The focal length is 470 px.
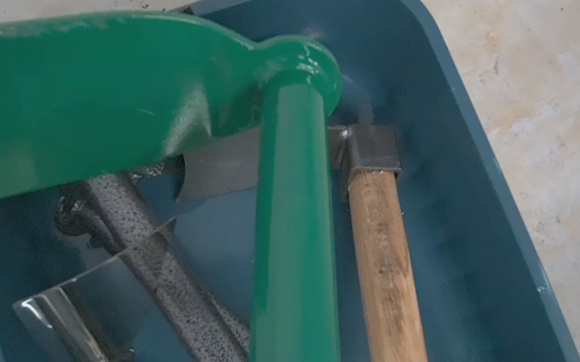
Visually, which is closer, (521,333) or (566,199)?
(521,333)

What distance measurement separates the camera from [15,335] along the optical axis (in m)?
0.201

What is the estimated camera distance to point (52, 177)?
0.172 m

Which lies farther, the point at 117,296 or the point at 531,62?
the point at 531,62

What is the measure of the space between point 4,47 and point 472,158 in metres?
0.202

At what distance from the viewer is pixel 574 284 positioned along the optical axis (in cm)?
29.6

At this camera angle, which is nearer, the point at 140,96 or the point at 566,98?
the point at 140,96

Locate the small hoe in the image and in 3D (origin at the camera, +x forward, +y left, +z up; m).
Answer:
(66, 107), at (0.153, 0.071, 0.021)

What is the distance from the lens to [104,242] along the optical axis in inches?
9.11

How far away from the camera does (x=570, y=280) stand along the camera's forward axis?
0.296 metres

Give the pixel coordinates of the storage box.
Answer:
(509, 222)

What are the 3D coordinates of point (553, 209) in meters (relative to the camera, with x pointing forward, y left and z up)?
(0.308, -0.170, -0.019)

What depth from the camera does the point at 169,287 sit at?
0.206m

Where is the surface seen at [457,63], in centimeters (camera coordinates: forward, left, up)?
(32.8, -11.0, 6.9)

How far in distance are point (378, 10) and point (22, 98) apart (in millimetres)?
182

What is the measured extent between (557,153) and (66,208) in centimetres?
30.6

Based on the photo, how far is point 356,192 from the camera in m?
0.240

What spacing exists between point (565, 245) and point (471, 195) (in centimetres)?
10.5

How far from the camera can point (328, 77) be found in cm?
16.7
